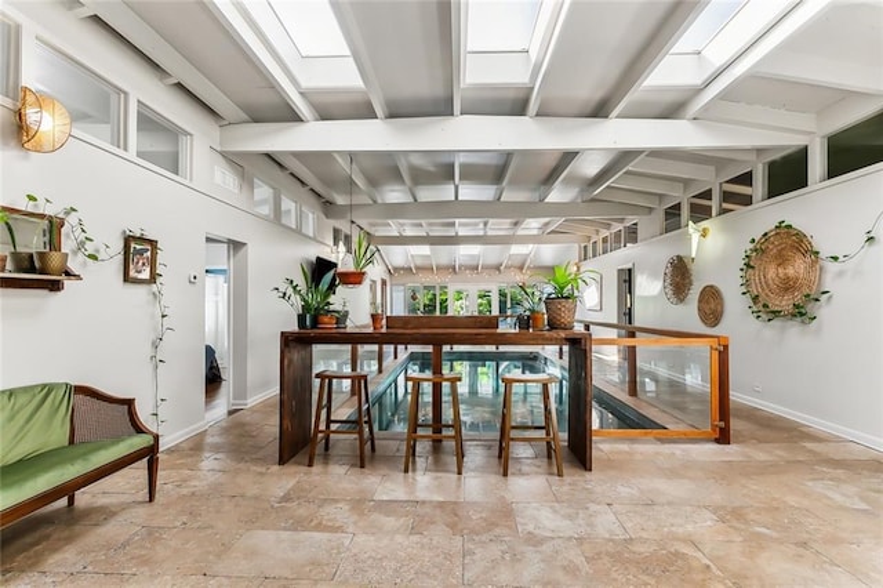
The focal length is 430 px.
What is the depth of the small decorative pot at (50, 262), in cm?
239.3
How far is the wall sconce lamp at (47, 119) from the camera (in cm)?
234.4
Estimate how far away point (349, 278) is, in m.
3.253
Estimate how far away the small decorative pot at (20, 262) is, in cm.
230.7
